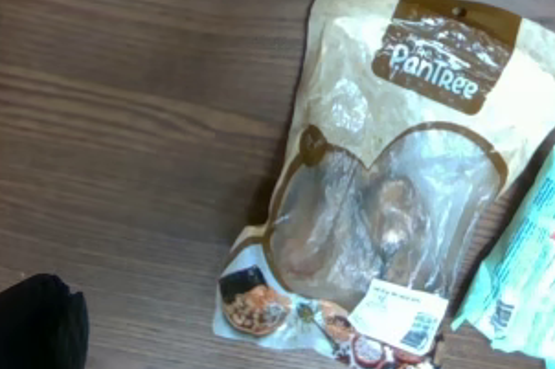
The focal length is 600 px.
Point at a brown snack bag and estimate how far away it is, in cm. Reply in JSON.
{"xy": [438, 78], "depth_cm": 33.7}
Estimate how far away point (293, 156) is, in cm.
32.4
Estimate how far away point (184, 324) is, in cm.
35.6
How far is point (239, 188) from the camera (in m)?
0.350
